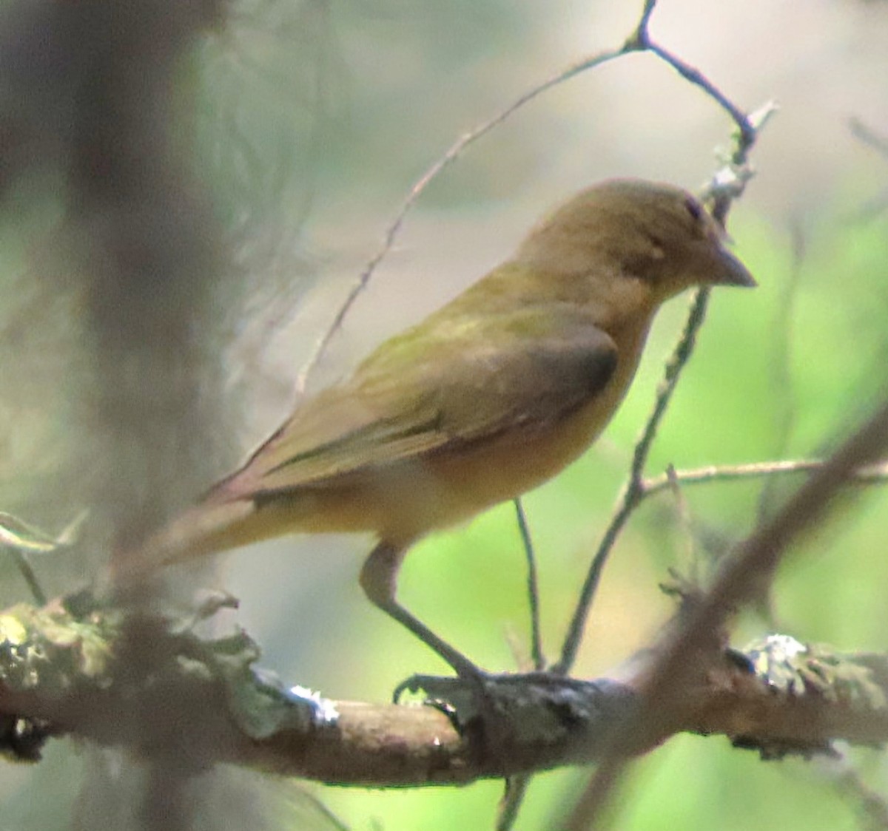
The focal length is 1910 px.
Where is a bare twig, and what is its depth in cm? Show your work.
Position in the image: (685, 341)
Opposite edges: (568, 670), (718, 90)
Size in the image = √((718 − 568)² + (670 − 90)²) = 599 px
True size ≈ 10.2 cm
Depth = focal length × true size ÷ size in the image = 1910 × 10.2 ÷ 599 = 32.5 cm
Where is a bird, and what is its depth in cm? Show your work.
Position in the image: (467, 392)
Opposite edges: (125, 582), (711, 219)
Size in the image = √((711 − 125)² + (582 − 219)²) = 689 px
True size ≈ 12.3 cm
Depth = focal length × true size ÷ size in the image = 1910 × 12.3 ÷ 689 = 34.1 cm
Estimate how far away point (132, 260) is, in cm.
21.0
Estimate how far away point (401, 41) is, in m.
0.27
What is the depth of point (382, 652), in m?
0.37
